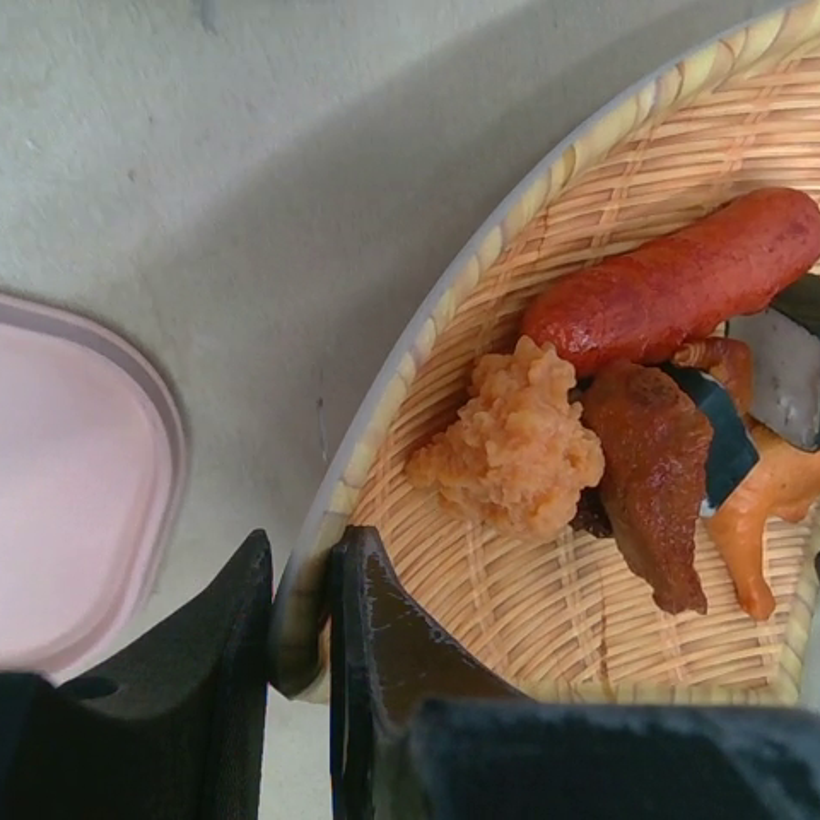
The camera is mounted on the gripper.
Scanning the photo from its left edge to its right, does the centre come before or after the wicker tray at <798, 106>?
before
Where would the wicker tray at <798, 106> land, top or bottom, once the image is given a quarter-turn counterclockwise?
top
